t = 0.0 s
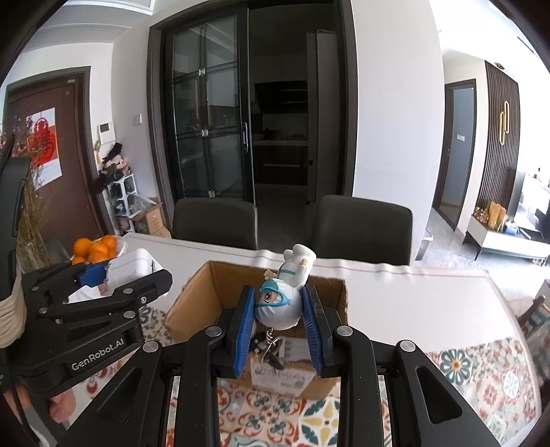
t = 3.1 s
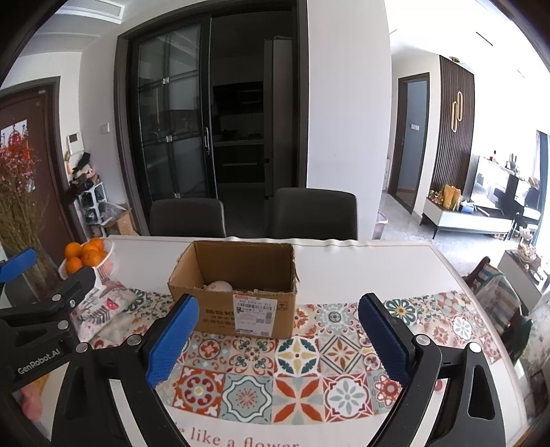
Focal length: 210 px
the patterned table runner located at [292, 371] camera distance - 13.7 inches
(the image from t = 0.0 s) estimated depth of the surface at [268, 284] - 4.6 inches
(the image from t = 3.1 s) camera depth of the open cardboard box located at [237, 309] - 14.2 inches
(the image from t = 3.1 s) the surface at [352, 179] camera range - 57.6 inches
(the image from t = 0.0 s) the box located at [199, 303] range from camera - 13.0 inches
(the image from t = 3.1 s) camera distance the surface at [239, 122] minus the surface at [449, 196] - 44.6 inches
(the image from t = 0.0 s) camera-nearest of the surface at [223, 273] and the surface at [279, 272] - the surface at [279, 272]
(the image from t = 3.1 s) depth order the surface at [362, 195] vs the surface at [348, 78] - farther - the surface at [362, 195]
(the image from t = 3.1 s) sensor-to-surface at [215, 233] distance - 31.5 inches
